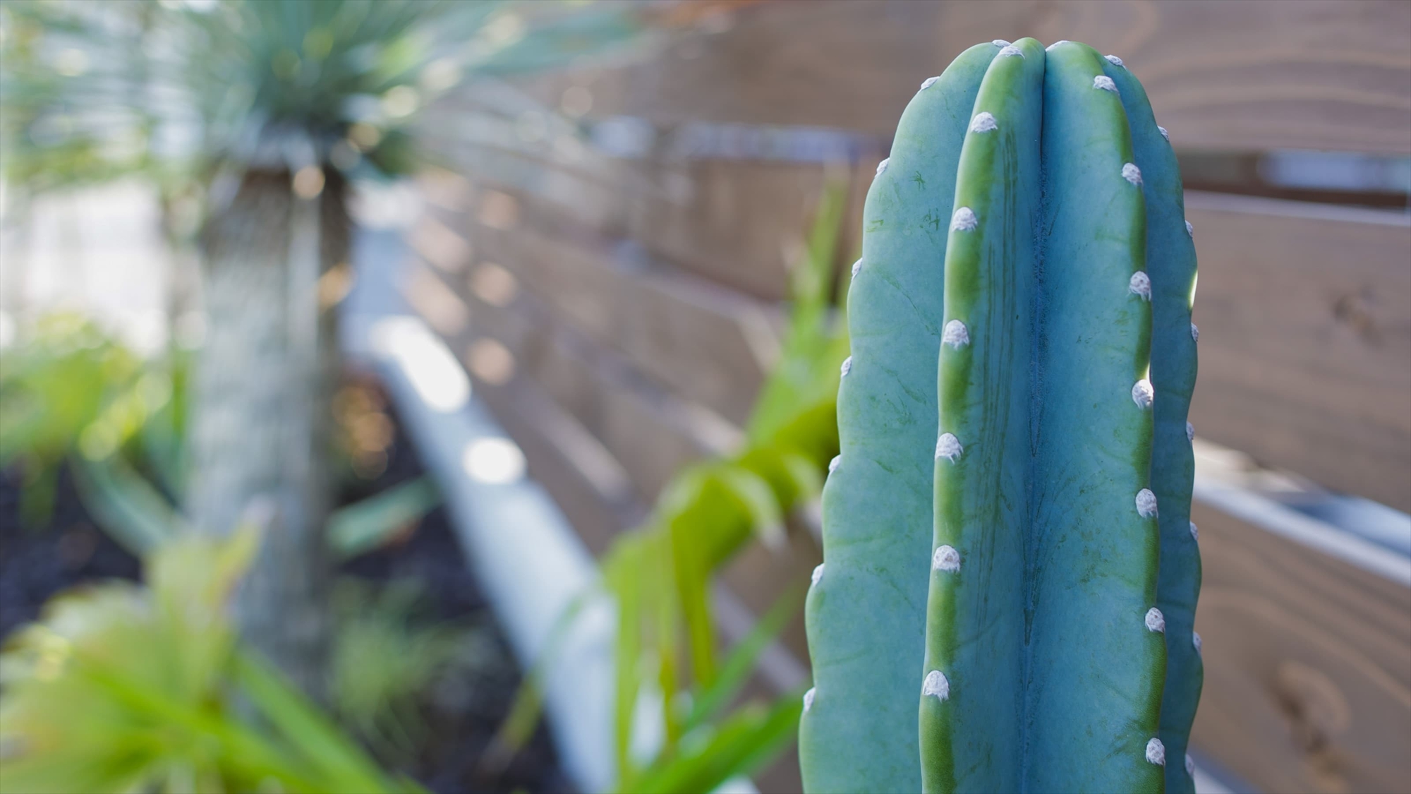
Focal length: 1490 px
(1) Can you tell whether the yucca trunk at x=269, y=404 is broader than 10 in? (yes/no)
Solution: no
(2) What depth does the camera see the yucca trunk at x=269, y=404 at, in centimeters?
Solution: 200.8
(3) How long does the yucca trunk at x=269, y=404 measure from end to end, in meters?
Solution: 0.700
